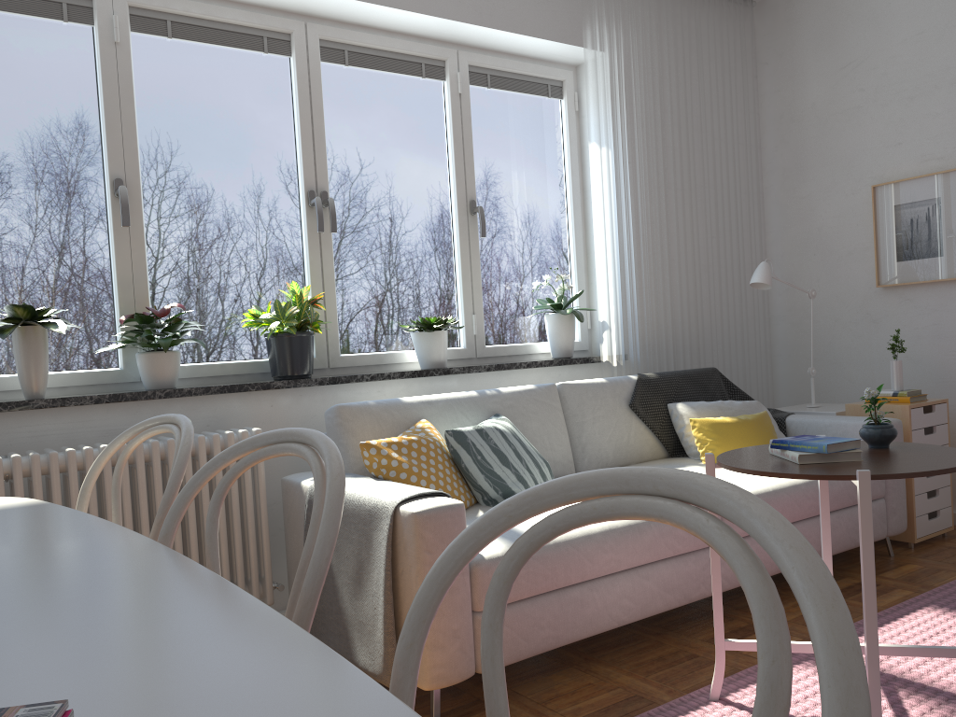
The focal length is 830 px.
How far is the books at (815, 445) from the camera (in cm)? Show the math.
Endpoints: (770, 441), (860, 446)
Physical size ≈ 23.3 cm
Size in pixels = √((860 - 770)² + (446 - 441)²) = 90 px
Depth = focal length × physical size / size in pixels = 830 × 23.3 / 90 = 214.9 cm
